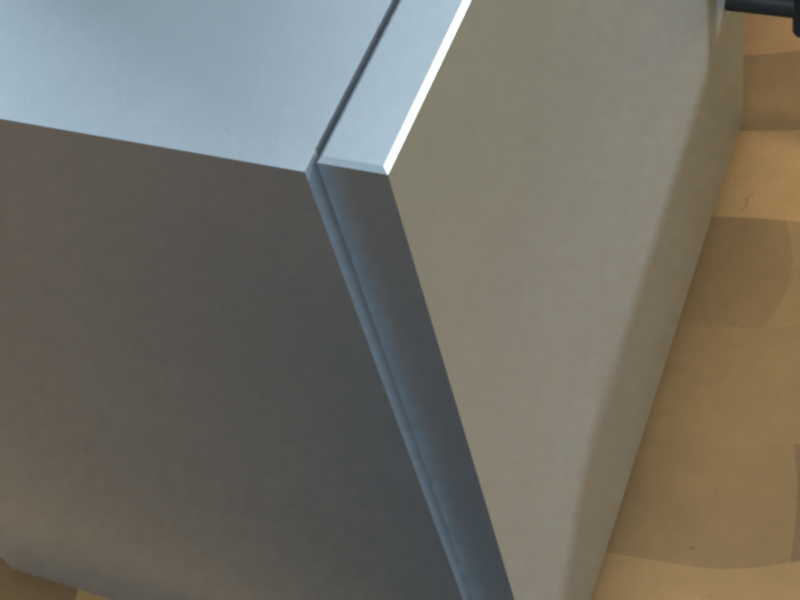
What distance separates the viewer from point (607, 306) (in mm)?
433

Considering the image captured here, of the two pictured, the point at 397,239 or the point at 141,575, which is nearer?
the point at 397,239

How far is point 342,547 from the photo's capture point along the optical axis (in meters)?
0.399

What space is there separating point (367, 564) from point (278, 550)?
0.033 m

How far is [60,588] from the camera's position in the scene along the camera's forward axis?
1.791 feet

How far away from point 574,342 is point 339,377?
11.1 cm

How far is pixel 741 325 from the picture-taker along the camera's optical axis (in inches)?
21.94

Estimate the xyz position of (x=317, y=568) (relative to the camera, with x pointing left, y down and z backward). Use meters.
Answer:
(0.025, 0.081, -0.421)

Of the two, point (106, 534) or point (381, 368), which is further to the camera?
point (106, 534)

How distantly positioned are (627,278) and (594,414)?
4.6 centimetres

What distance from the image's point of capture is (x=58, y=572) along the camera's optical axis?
534 millimetres

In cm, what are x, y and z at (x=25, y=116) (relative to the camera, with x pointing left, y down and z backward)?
(7.3, -3.6, -27.1)

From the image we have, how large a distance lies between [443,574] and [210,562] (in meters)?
0.101

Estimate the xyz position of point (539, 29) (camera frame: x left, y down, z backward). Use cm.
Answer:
(-3.1, -6.1, -31.3)

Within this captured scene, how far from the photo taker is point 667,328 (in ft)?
1.771

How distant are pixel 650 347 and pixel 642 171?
3.67 inches

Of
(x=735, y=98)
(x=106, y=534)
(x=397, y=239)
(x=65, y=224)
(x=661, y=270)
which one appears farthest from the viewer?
(x=735, y=98)

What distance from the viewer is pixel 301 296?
0.940 feet

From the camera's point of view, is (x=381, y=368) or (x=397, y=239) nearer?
(x=397, y=239)

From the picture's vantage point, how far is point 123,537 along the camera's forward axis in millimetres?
467

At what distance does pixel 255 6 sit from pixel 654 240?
239 mm

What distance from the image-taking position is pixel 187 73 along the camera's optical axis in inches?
10.63

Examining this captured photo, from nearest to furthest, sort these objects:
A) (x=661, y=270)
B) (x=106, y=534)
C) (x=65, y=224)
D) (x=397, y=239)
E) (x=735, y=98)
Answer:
(x=397, y=239) < (x=65, y=224) < (x=106, y=534) < (x=661, y=270) < (x=735, y=98)
